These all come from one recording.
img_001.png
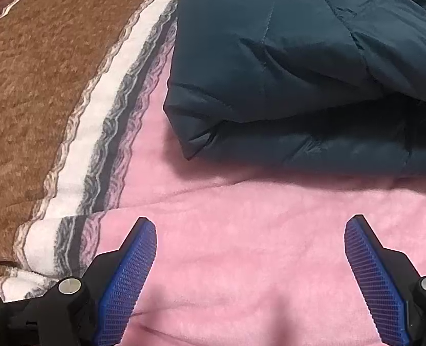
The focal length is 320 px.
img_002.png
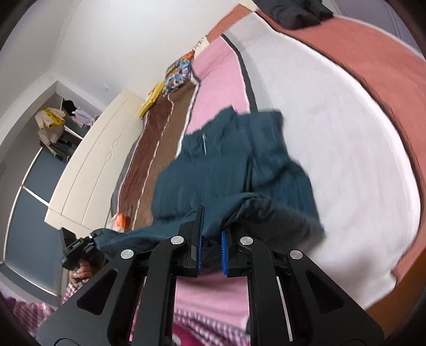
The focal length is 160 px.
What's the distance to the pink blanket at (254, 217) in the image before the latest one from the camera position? 221 millimetres
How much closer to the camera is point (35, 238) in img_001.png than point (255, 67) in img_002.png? 388 millimetres
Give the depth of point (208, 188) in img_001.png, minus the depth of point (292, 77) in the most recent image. -167 millimetres
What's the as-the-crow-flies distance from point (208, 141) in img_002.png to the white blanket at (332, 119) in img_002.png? 387 millimetres
